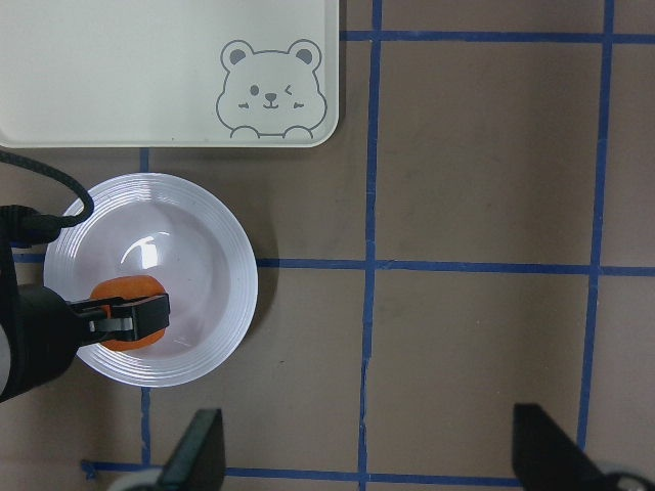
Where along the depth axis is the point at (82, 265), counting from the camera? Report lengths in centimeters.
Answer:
49.7 centimeters.
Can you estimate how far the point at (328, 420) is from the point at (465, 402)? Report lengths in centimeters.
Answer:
15.2 centimeters.
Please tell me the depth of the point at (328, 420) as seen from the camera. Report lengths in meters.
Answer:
0.528 meters.
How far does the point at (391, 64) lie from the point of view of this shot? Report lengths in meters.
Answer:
0.494 meters.
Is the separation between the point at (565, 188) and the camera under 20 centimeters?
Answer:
No.
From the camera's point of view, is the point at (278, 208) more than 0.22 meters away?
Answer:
Yes.
